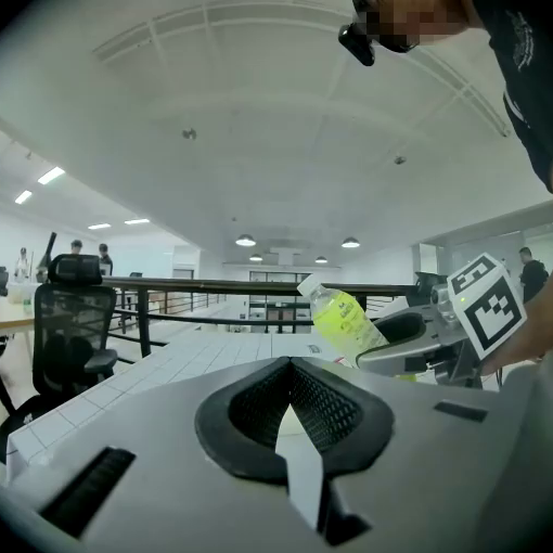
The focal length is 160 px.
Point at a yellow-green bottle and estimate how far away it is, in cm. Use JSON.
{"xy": [338, 317], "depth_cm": 17.9}
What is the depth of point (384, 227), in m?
4.344
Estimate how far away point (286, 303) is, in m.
8.251
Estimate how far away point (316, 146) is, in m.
2.490
